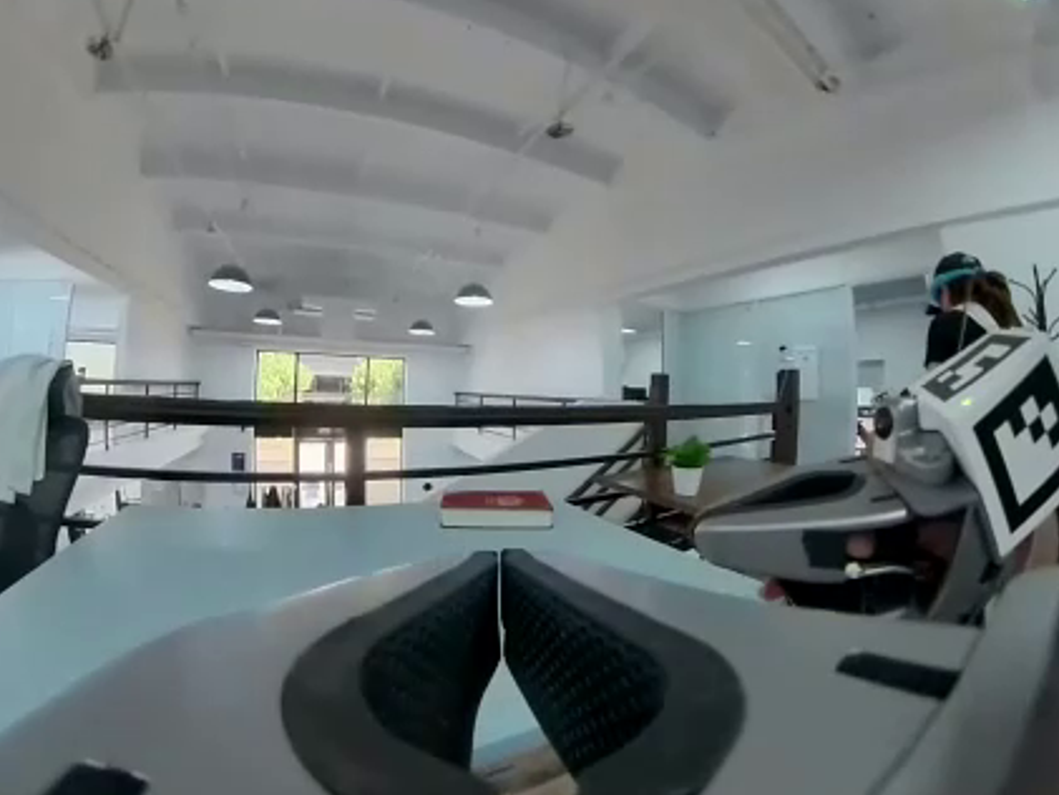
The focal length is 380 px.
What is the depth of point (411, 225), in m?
5.803
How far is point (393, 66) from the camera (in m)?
2.864
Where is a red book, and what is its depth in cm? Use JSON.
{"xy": [499, 509], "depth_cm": 92.4}
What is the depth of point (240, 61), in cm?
246.2
